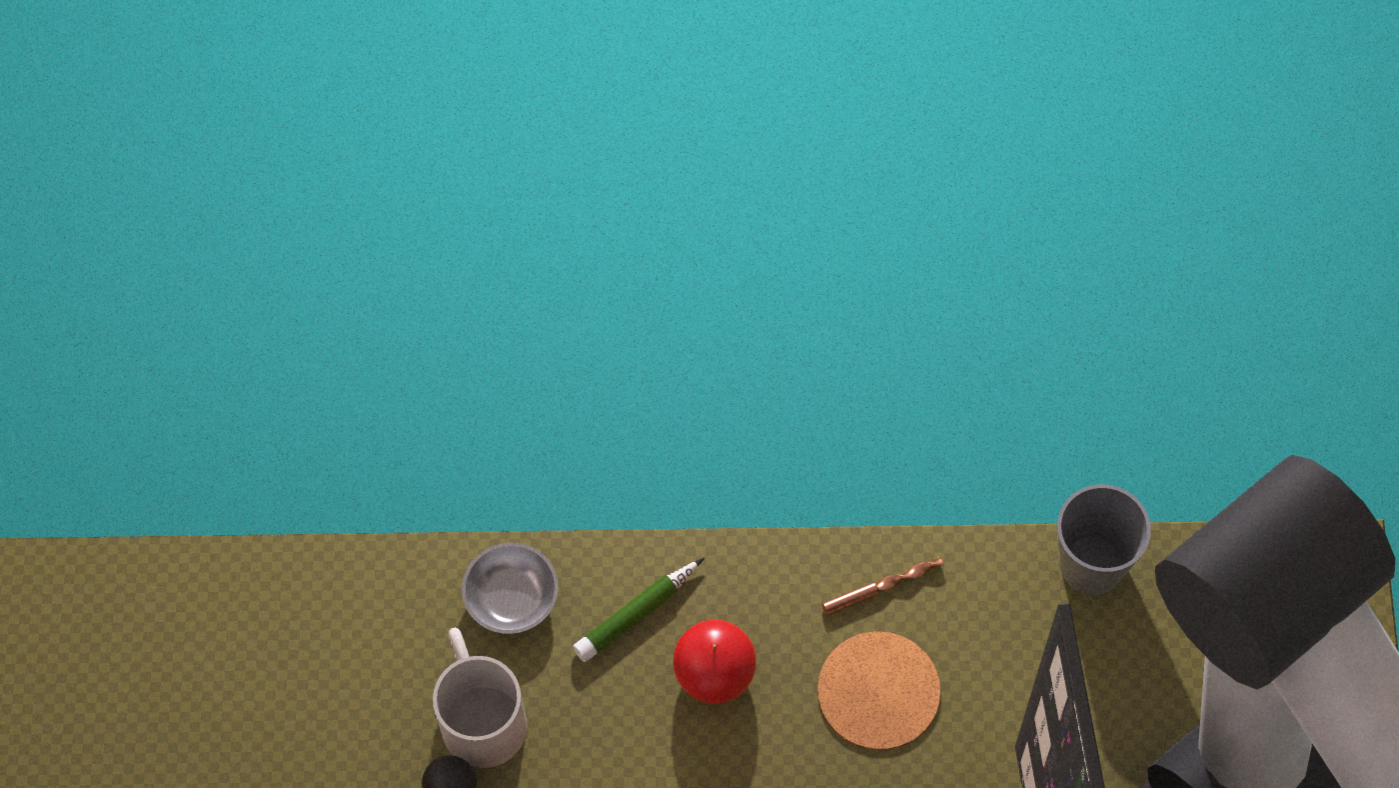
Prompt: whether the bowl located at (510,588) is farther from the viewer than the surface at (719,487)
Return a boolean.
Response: False

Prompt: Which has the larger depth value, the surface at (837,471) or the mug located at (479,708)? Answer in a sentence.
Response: It would be the surface at (837,471).

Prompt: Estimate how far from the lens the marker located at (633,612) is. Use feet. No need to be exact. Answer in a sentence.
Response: The camera is 8 feet from the marker located at (633,612).

